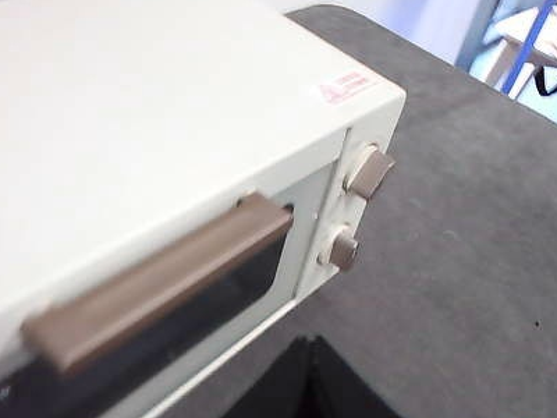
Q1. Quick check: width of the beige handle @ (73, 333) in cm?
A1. 2.5 cm

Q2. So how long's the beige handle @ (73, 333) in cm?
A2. 13.4 cm

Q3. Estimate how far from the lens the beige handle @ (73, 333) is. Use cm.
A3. 24.6 cm

